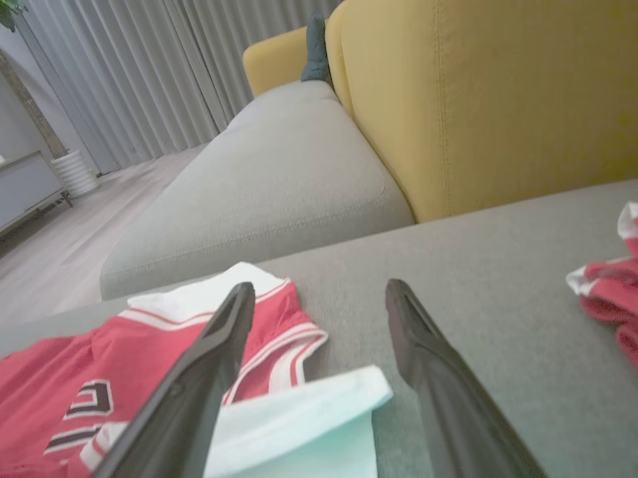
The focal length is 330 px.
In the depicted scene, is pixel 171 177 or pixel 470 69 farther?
pixel 171 177

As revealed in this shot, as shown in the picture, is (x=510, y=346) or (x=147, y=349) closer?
(x=510, y=346)

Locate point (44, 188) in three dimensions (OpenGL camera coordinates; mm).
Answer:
(-2162, 404, -2547)

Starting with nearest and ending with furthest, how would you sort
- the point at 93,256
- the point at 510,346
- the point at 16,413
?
the point at 510,346 < the point at 16,413 < the point at 93,256

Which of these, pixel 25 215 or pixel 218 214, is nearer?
pixel 218 214

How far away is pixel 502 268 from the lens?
0.778ft

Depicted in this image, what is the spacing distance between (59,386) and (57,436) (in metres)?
0.076

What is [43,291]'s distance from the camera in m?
1.409

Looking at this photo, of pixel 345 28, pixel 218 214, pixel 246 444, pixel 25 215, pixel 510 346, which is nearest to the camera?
pixel 246 444

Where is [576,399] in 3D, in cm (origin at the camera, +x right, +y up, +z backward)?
(12.1, -7.5, -14.5)

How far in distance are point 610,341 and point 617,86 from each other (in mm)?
346

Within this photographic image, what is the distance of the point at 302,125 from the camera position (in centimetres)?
97.6

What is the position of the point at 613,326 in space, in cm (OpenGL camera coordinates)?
(16.2, -4.8, -17.4)

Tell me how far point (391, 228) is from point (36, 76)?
4.071m

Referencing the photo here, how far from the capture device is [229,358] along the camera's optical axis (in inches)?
3.13

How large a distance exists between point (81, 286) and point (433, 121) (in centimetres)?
149.9

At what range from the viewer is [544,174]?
40.8 cm

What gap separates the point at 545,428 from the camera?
138mm

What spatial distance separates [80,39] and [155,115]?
888mm

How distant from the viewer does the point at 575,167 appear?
40.4 centimetres

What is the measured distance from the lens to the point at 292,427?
0.500 feet

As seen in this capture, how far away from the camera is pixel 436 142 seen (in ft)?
1.392

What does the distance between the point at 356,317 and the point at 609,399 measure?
5.50 inches
